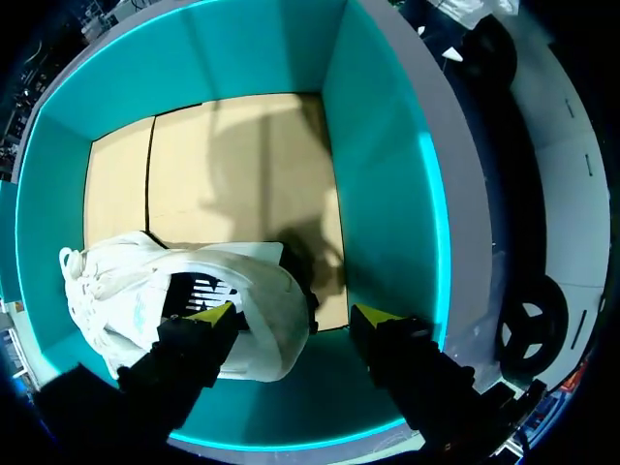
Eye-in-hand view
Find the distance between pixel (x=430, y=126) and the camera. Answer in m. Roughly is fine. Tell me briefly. It's roughly 0.23 m from the lens.
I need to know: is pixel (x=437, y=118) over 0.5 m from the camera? no
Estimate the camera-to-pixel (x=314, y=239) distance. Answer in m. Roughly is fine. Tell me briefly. Estimated at 0.20 m.
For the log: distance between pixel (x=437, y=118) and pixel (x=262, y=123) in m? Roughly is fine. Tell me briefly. Roughly 0.26 m in a straight line.
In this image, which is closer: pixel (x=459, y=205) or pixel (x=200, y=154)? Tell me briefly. It looks like pixel (x=200, y=154) is nearer.
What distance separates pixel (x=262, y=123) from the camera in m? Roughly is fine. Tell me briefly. 0.20 m.
